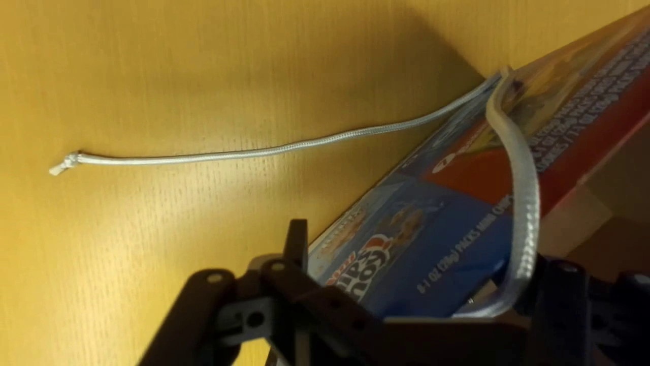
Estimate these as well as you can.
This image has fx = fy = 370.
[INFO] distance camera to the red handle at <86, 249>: Can't see any red handle.
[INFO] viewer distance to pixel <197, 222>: 32.9 cm.
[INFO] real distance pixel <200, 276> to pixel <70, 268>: 29.3 cm.
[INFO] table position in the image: <153, 244>
